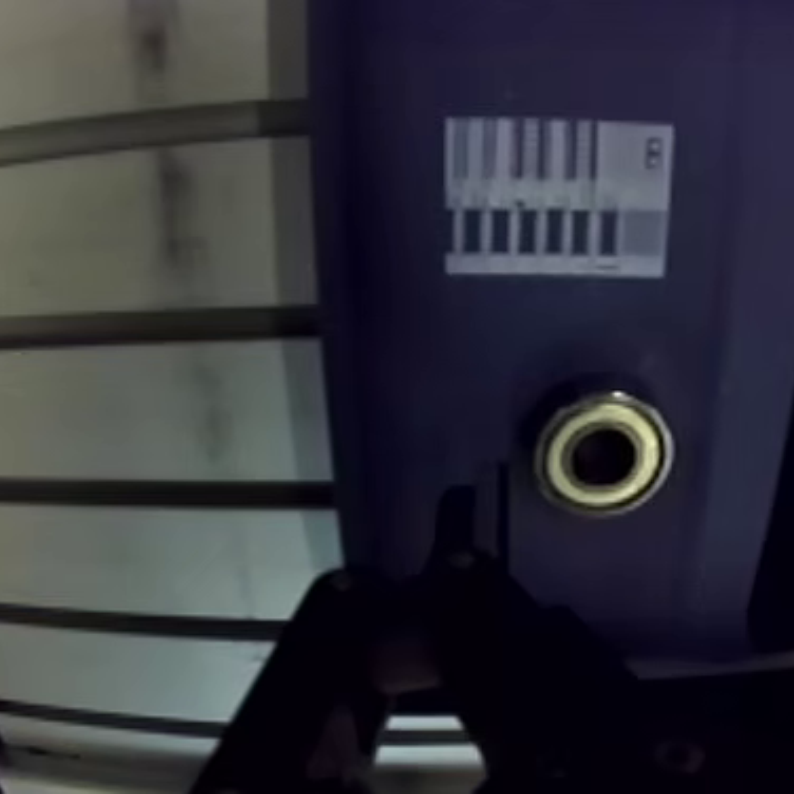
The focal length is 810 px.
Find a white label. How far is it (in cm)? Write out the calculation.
Location: (558, 197)
Edges: (445, 195), (671, 199)
Apparent size = √((671 - 445)² + (199 - 195)²) = 226 px
Physical size ≈ 5.1 cm
Depth = focal length × physical size / apparent size = 810 × 5.1 / 226 = 18.3 cm
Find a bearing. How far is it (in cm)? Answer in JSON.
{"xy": [605, 452], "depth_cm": 20.2}
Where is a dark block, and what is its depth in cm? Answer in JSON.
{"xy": [714, 254], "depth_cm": 18.4}
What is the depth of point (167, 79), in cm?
16.3
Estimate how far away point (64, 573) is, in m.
0.224
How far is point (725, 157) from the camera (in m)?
0.173
